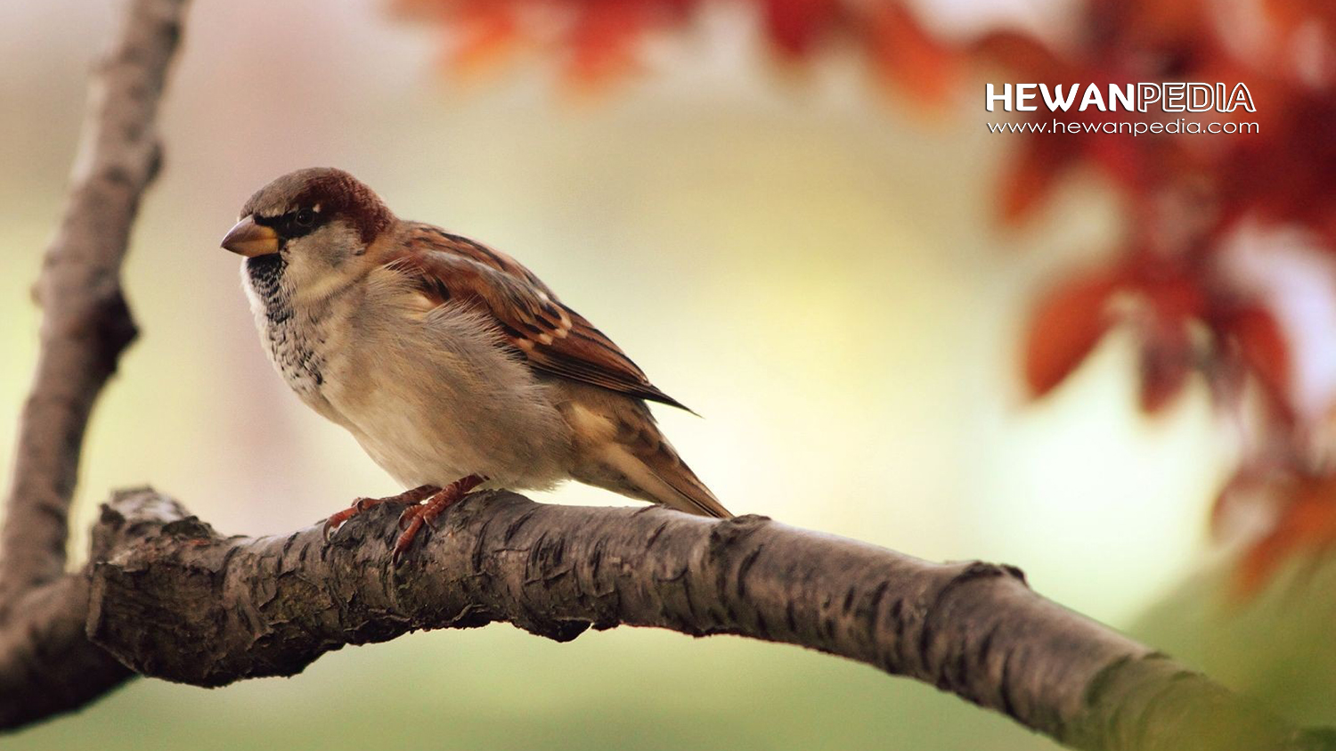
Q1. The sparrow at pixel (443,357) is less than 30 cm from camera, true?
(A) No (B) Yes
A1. (A)

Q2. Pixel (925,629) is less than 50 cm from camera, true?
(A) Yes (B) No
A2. (A)

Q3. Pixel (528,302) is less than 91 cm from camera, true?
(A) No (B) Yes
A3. (B)

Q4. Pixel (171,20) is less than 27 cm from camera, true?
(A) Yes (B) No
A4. (B)

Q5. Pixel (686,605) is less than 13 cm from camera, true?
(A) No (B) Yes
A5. (A)

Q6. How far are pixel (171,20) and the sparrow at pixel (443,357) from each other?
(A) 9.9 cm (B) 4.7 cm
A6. (A)

